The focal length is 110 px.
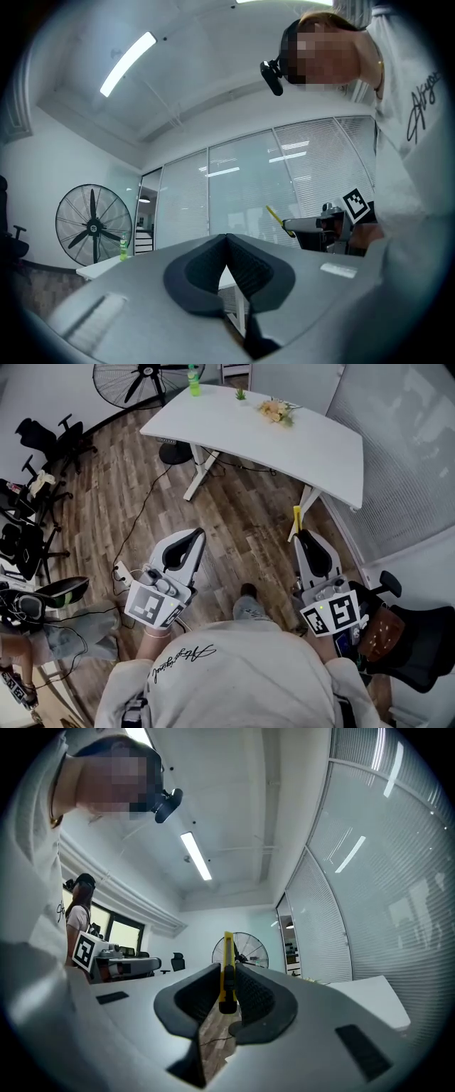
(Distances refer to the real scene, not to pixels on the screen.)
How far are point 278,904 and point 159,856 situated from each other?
345.0cm

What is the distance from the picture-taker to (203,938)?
3.027m

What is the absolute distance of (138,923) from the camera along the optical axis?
224.6cm

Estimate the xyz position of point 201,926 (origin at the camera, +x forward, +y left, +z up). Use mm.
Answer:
(3183, 815, -478)

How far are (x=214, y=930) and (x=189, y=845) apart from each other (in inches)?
89.00

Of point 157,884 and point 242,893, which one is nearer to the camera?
point 157,884

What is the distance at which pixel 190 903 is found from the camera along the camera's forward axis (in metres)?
3.591

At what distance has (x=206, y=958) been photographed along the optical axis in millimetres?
2784

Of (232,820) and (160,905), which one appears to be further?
(160,905)

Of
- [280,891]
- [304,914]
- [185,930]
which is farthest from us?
[185,930]

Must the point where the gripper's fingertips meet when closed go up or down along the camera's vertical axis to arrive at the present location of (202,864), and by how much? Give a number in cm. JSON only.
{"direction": "up", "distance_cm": 99.0}

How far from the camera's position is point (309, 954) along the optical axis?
1369 mm

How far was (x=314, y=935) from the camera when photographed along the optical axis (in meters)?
1.244

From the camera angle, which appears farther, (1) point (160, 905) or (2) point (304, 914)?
(1) point (160, 905)

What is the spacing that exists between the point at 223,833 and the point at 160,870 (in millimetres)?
2051

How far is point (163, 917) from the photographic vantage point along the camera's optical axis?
2.525m

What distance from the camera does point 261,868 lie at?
3.155 m

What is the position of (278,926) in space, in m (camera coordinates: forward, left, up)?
(2.834, -1.376, -0.441)

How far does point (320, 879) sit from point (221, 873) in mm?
2669

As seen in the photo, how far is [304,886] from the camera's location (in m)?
1.423

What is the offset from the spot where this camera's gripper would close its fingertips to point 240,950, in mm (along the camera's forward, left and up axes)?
(1312, -165, -496)

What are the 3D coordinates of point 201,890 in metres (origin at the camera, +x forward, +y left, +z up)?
(3.757, 0.992, 0.714)

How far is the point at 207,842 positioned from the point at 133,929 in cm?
274.3

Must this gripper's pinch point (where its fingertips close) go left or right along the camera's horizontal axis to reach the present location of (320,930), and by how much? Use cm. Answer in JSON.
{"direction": "right", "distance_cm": 116.9}

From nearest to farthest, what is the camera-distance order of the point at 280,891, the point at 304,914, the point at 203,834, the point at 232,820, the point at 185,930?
the point at 304,914 → the point at 232,820 → the point at 203,834 → the point at 280,891 → the point at 185,930

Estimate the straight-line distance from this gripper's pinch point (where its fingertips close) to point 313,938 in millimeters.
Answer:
1711

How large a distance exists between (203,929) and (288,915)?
251.7cm
